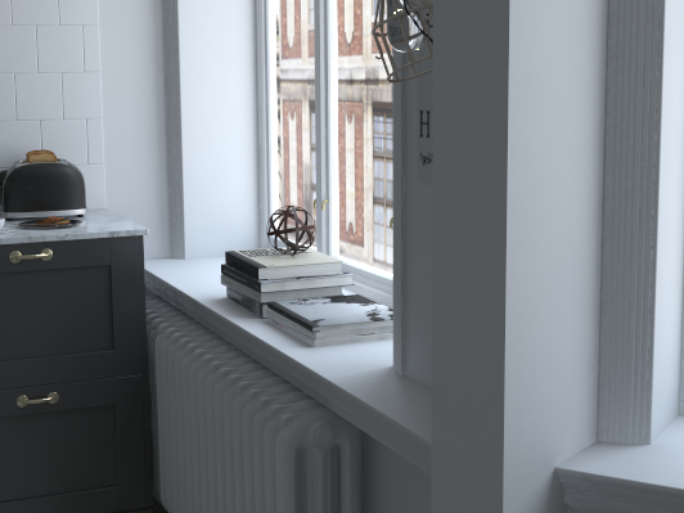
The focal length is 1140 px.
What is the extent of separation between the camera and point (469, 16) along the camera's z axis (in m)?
1.76

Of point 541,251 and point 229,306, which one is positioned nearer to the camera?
point 541,251

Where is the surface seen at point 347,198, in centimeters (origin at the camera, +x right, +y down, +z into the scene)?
(2, -19, 366)

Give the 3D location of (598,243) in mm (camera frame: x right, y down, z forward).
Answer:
(453, -23, 2060)

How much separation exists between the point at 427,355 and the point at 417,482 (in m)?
0.31

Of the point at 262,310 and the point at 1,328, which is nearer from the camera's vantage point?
the point at 262,310

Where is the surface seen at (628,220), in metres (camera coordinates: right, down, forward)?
(0.50, -0.06, 2.05)

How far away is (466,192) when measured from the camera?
5.91 ft

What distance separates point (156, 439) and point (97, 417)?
23 cm

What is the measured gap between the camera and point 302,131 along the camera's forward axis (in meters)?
3.97

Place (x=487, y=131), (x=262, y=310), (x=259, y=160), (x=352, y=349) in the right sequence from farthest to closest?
(x=259, y=160)
(x=262, y=310)
(x=352, y=349)
(x=487, y=131)

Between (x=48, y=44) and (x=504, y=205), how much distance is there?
266 centimetres

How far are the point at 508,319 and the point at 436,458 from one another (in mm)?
276

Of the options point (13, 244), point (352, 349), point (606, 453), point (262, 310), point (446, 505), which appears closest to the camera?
point (446, 505)

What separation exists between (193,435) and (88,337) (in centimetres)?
53

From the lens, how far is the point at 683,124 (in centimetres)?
216

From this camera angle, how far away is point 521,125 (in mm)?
1781

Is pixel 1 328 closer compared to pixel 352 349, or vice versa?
pixel 352 349

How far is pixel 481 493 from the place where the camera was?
1861mm

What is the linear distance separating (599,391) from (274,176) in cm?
232

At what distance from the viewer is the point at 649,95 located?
6.62ft

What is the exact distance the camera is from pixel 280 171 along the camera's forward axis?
4.19 meters

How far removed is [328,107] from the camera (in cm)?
370
